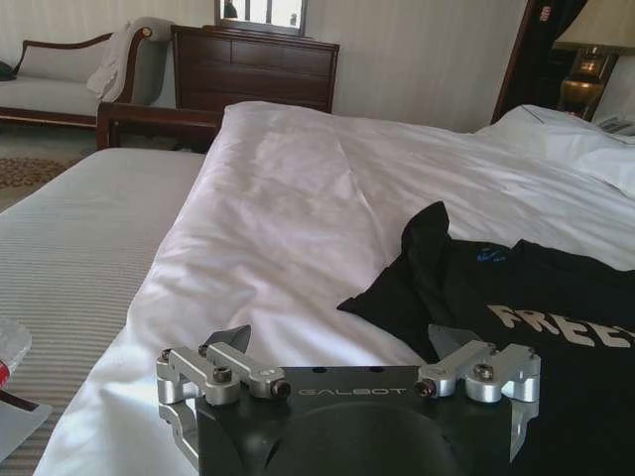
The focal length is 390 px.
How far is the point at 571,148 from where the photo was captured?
120.0 centimetres

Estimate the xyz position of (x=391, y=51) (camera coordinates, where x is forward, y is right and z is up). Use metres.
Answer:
(3.279, 0.601, 1.621)

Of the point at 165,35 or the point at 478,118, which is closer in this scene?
the point at 165,35

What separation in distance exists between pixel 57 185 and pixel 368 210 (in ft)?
2.988

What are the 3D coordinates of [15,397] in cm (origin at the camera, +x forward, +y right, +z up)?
(46.8, -36.7, -18.5)

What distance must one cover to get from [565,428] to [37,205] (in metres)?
1.115

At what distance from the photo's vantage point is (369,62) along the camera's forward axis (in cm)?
330.8

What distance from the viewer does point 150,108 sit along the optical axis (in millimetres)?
1487

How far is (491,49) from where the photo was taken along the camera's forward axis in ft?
10.963

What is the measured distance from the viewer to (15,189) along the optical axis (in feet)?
6.883

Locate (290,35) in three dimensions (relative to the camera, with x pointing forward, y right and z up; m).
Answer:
(3.055, -0.234, 1.636)

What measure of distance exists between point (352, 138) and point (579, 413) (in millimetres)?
969

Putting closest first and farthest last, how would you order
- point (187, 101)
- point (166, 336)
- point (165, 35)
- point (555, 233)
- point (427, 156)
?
point (166, 336)
point (555, 233)
point (427, 156)
point (165, 35)
point (187, 101)

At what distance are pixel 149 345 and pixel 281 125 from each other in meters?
1.001

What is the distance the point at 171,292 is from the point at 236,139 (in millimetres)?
737

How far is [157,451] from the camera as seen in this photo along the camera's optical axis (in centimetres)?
27.0

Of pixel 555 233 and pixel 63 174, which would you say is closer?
pixel 555 233

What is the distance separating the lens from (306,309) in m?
0.413

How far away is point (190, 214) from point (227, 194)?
0.078 m

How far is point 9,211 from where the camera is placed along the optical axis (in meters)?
0.900

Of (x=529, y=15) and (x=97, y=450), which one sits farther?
(x=529, y=15)

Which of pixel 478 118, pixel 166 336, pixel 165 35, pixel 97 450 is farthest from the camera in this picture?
pixel 478 118

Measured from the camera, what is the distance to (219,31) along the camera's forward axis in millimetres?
2711
